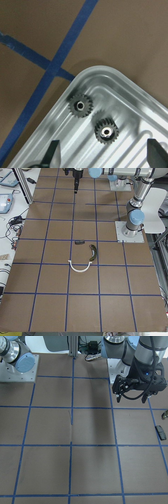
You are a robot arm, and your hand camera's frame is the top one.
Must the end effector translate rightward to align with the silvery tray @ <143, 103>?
yes
